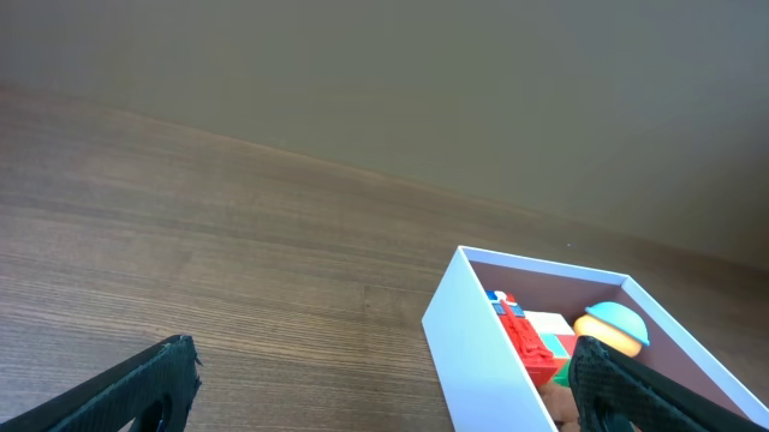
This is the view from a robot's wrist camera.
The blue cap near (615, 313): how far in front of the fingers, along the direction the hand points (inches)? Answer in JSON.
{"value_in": 7.6}
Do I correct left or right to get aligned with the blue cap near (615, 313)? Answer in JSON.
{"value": "right"}
